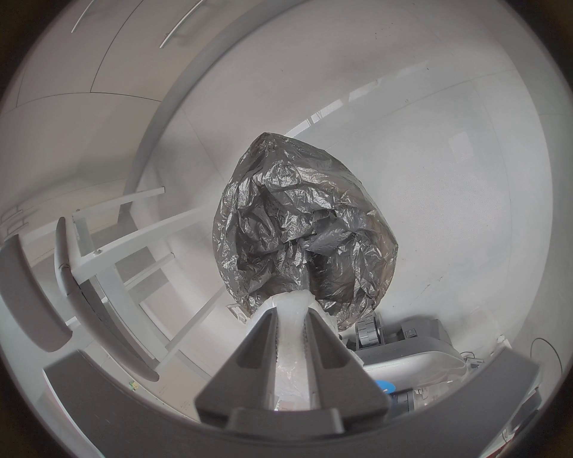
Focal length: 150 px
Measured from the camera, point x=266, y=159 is 15.4 cm away.
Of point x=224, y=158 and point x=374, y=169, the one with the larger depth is point x=224, y=158.
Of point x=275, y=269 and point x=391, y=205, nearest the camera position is point x=275, y=269.
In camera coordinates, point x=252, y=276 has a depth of 20.8 cm.
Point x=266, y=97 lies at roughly 32.4 cm from the camera.
